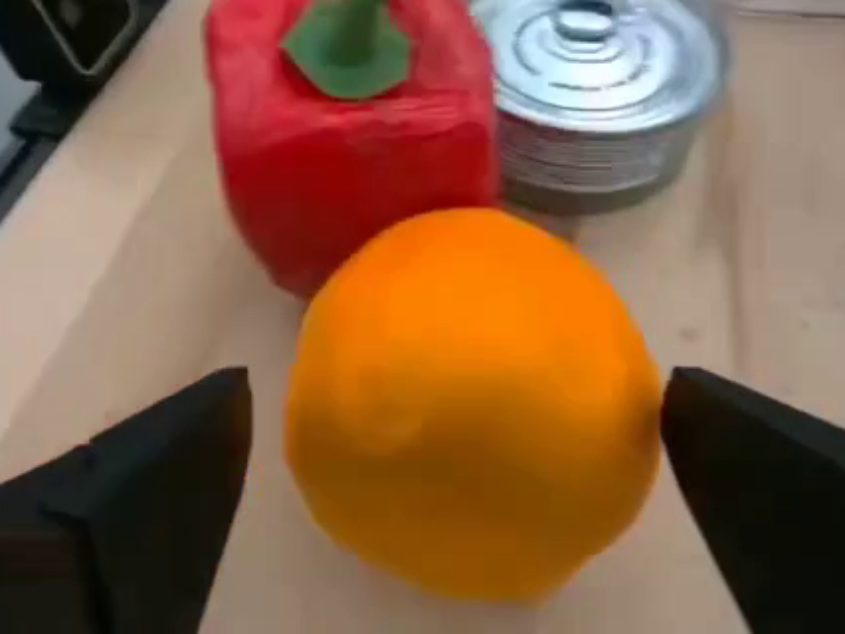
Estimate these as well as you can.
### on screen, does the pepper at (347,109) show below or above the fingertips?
Above

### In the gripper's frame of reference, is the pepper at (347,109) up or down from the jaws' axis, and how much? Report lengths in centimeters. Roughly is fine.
Up by 4 cm

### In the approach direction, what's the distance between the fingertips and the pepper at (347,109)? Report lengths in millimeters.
About 38 mm

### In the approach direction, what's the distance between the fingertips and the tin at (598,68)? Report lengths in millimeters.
About 105 mm

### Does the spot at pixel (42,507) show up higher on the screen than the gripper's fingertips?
No

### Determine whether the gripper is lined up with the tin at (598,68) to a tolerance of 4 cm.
No

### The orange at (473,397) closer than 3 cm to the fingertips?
Yes

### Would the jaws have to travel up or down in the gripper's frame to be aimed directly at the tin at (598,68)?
Up

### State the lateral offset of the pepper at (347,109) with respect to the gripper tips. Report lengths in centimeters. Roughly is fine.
Left by 2 cm

